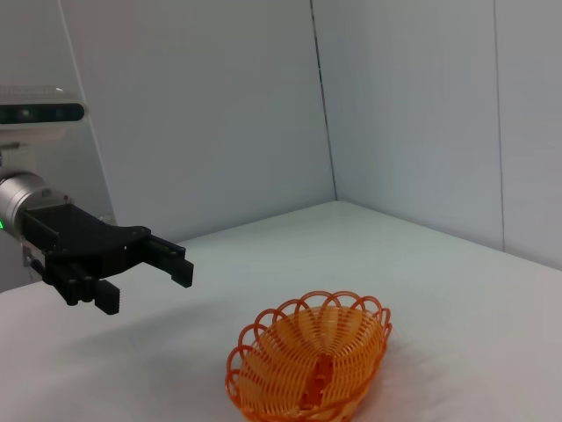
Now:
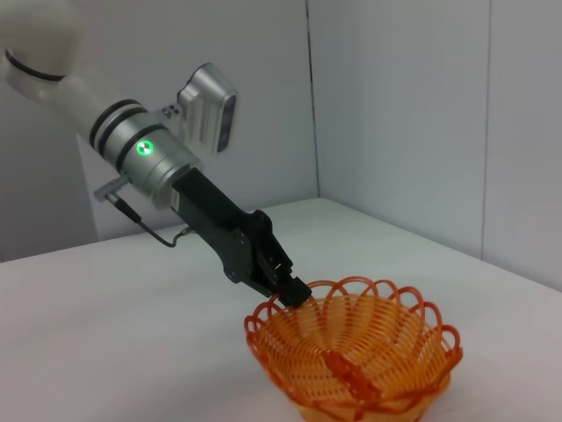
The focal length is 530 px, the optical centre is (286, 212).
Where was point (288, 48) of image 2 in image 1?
[294, 57]
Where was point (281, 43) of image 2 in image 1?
[286, 52]
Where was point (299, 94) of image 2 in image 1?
[308, 101]
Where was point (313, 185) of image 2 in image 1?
[329, 189]
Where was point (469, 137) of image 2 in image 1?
[479, 130]
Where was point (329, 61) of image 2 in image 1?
[335, 66]
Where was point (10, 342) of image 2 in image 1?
[49, 362]
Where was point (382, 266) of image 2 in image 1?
[403, 263]
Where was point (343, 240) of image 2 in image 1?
[363, 240]
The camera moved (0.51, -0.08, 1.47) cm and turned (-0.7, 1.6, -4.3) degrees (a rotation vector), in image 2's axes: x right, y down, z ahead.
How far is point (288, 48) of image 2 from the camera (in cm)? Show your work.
Same point in image 1: (294, 57)
Lens distortion: small
With the camera's turn undone = (294, 57) rotated by (0.7, -1.6, 4.3) degrees = (291, 50)
Shift in x = 291 - 288 = 3 px, too small to triangulate
Depth by eye ≈ 93.5 cm
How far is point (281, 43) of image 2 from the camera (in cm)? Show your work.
Same point in image 1: (286, 52)
Lens distortion: small
With the camera's turn undone = (286, 52) rotated by (0.7, -1.6, 4.3) degrees = (283, 45)
Shift in x = 283 - 281 = 2 px, too small to triangulate
Depth by eye ≈ 92.7 cm
